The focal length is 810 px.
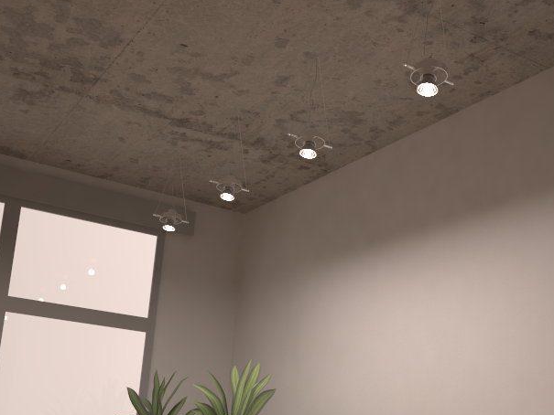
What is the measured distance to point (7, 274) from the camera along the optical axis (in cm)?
524

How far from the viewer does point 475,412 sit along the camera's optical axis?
349cm

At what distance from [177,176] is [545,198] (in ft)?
9.07

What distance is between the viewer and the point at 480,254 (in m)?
3.72

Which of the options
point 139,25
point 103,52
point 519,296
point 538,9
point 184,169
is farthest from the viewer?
point 184,169

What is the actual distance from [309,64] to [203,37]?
492 millimetres

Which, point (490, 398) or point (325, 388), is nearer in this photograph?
point (490, 398)

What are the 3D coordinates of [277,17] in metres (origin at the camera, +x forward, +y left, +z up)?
(3.47, -0.01, 0.78)

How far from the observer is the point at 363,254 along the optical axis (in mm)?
4599

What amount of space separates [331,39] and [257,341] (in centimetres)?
257

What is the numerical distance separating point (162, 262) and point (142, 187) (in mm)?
542

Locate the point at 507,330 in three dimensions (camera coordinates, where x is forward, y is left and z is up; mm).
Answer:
(3441, -1009, -534)

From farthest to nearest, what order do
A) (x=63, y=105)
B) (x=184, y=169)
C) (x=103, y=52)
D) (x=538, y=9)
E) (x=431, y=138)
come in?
1. (x=184, y=169)
2. (x=63, y=105)
3. (x=431, y=138)
4. (x=103, y=52)
5. (x=538, y=9)

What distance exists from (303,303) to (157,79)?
5.63ft

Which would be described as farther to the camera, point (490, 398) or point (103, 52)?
point (103, 52)

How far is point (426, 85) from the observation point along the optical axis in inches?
113

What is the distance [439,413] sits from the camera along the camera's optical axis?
146 inches

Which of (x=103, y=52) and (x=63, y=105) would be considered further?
(x=63, y=105)

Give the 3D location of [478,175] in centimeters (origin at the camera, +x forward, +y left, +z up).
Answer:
(387, -97, 16)

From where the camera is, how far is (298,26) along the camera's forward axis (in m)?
3.52

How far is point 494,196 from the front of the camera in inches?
147

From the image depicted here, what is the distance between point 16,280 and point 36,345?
1.43ft

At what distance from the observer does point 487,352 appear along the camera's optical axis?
3.52 m
